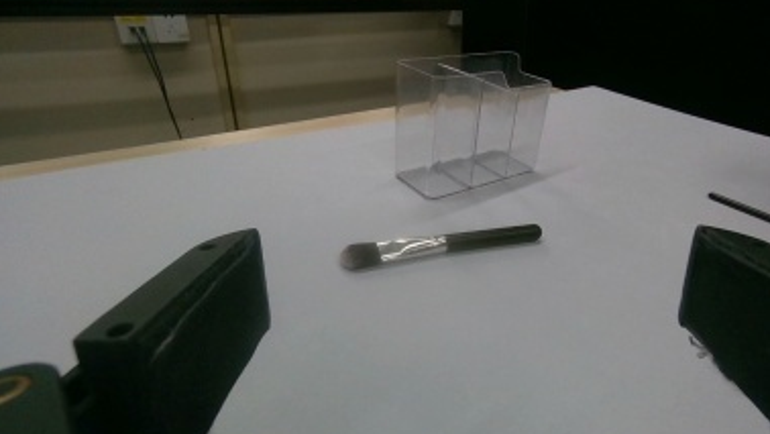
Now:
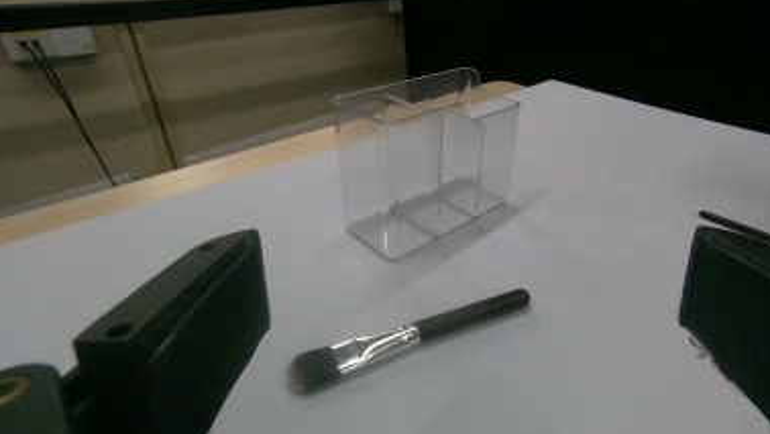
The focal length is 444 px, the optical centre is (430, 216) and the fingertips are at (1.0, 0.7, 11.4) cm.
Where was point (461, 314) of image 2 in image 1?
[482, 235]
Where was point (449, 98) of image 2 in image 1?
[492, 77]
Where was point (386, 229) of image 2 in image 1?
[428, 178]
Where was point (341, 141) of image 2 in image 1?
[399, 101]
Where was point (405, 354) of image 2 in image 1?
[433, 258]
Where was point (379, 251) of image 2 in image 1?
[421, 192]
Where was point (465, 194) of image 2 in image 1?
[497, 161]
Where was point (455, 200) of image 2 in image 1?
[488, 164]
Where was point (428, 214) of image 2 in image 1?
[464, 172]
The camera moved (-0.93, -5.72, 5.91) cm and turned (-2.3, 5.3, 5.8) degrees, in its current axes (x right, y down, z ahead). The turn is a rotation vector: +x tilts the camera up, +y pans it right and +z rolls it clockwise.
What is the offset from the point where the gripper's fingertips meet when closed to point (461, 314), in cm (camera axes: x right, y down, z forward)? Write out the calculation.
In image 1: (482, 235)
Lens distortion: small
With the camera's turn undone = (482, 235) rotated by (2.3, -5.3, -5.8) degrees = (441, 214)
Shift in y = 214 - 314 = -100 px
Pixels from centre = 214 - 216 = -2 px
Depth = (focal length × move down - pixels from centre × move ahead) / shift = (444 × (-5.72) - (-2) × 5.91) / (-100) = (-2539.68 - (-11.82)) / (-100) = -2527.86 / (-100) = 25.3 cm
Right of the camera = (x - centre x) × depth / focal length = (461 - 430) × 25.3 / 444 = 1.8 cm
Down from the camera = (y - centre y) × depth / focal length = (314 - 216) × 25.3 / 444 = 5.6 cm
Offset = (right, down, depth) - fingertips = (1.8, 5.6, 25.3) - (1.0, 0.7, 11.4) = (0.8, 4.9, 13.9) cm
Is that point where the fingertips would close? no
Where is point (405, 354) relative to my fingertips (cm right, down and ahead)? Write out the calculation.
In image 1: (433, 258)
Lens distortion: small
With the camera's turn undone = (433, 258) rotated by (2.3, -5.3, -5.8) degrees = (395, 242)
Shift in y = 242 - 354 = -112 px
Pixels from centre = 242 - 216 = 26 px
Depth = (focal length × move down - pixels from centre × move ahead) / shift = (444 × (-5.72) - 26 × 5.91) / (-112) = (-2539.68 - 153.66) / (-112) = -2693.34 / (-112) = 24.0 cm
Right of the camera = (x - centre x) × depth / focal length = (405 - 430) × 24.0 / 444 = -1.4 cm
Down from the camera = (y - centre y) × depth / focal length = (354 - 216) × 24.0 / 444 = 7.5 cm
Offset = (right, down, depth) - fingertips = (-1.4, 7.5, 24.0) - (1.0, 0.7, 11.4) = (-2.4, 6.8, 12.6) cm
Is that point where the fingertips would close? no
